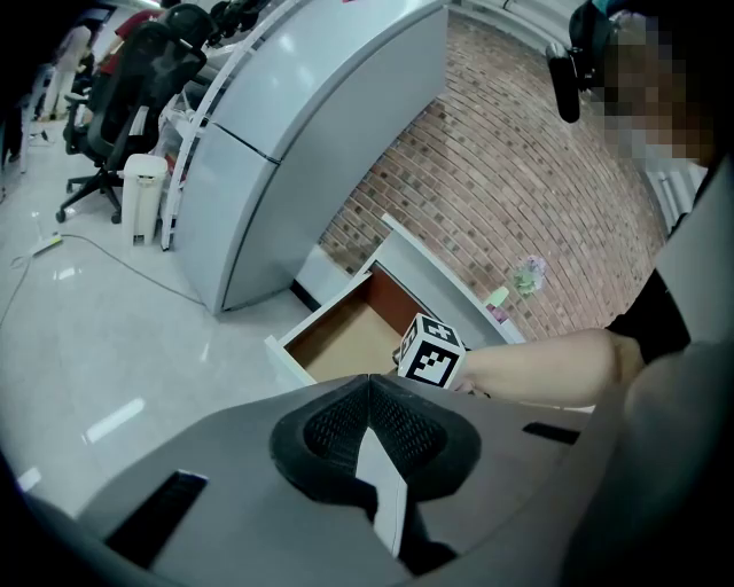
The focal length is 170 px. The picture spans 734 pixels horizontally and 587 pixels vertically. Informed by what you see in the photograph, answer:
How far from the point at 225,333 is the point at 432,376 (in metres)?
0.886

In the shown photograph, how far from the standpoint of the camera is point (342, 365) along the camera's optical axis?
39.7 cm

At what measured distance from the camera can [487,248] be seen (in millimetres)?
818

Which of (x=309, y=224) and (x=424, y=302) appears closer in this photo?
(x=424, y=302)

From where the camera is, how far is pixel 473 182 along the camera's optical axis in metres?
0.750

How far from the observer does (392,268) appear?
40.6 cm

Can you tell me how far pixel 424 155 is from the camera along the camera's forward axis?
2.552 feet

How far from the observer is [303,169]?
0.496 m

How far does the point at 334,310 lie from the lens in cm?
39.8

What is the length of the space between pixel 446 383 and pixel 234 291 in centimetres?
84.9

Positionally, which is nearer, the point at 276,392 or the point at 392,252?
the point at 392,252

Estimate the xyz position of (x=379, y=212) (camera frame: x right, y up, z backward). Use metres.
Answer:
(0.063, 0.458, -0.935)

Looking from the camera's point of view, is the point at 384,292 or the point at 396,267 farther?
the point at 384,292

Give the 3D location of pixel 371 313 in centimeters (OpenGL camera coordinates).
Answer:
(0.9, -6.1, -50.8)

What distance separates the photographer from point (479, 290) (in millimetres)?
888

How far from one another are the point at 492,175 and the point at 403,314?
36.35 inches

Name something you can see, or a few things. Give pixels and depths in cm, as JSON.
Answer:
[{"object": "grey cabinet", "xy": [299, 149], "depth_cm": 41.8}]

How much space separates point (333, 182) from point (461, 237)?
0.704 meters
